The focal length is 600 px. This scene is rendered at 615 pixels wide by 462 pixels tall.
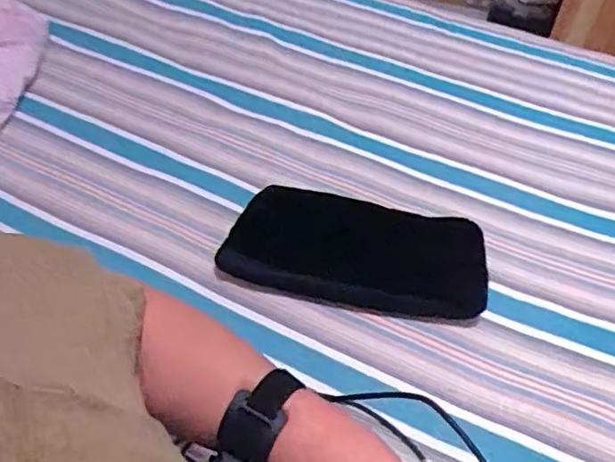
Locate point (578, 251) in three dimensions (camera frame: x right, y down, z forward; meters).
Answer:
(0.337, 0.026, 0.745)

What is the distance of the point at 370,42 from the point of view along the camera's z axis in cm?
111.9

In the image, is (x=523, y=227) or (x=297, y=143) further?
(x=297, y=143)

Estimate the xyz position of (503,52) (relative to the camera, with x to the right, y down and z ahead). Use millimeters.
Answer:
(343, -313, 1053)

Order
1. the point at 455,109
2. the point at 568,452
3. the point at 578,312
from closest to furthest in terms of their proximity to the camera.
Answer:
1. the point at 568,452
2. the point at 578,312
3. the point at 455,109

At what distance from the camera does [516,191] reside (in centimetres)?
80.5

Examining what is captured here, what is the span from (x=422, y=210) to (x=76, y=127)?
580 millimetres

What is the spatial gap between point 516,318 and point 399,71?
50.0 cm

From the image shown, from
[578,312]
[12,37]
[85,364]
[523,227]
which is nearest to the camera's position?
[85,364]

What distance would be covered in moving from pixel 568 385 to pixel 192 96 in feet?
2.33

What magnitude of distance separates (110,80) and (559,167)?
74.7cm

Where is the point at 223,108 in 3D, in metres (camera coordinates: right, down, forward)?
(-0.137, -0.199, 0.976)

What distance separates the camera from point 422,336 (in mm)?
663

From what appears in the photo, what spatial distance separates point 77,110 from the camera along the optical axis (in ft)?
3.32

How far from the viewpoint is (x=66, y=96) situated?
3.446 feet

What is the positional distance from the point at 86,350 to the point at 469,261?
514mm

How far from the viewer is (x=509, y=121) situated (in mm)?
870

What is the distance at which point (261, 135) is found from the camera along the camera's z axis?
913 millimetres

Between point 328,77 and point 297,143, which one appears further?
point 328,77

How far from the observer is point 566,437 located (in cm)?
59.6

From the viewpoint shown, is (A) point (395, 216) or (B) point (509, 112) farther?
(B) point (509, 112)

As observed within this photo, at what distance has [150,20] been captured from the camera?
48.72 inches

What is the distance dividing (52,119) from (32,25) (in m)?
0.29
